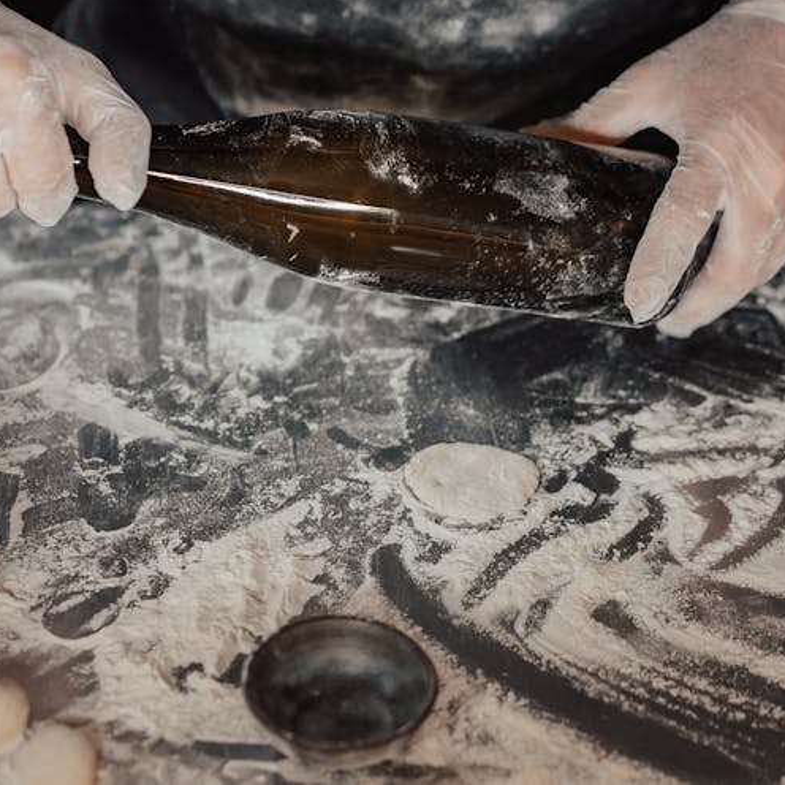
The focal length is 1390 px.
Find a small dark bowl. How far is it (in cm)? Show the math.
Position in the image: (341, 684)
Endpoints: (246, 682), (437, 686)
Size in pixels = √((437 − 246)² + (686 − 682)²) = 191 px
Real size ≈ 7.7 cm
Distance = focal length × real size ÷ size in pixels = 1390 × 7.7 ÷ 191 = 56.0 cm
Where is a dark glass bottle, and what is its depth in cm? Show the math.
Position in the image: (413, 206)
Endpoints: (76, 159), (708, 249)
Size in pixels = √((708 − 76)² + (249 − 159)²) = 638 px
Real size ≈ 30.5 cm
Distance = focal length × real size ÷ size in pixels = 1390 × 30.5 ÷ 638 = 66.4 cm
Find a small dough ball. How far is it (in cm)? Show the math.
Position in the image: (470, 481)
Endpoints: (405, 477), (537, 485)
Size in pixels = √((537 − 405)² + (485 − 477)²) = 132 px
Real size ≈ 6.5 cm
Distance = focal length × real size ÷ size in pixels = 1390 × 6.5 ÷ 132 = 68.4 cm
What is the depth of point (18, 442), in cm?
69.7
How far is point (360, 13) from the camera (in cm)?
77.3
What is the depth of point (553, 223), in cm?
66.3
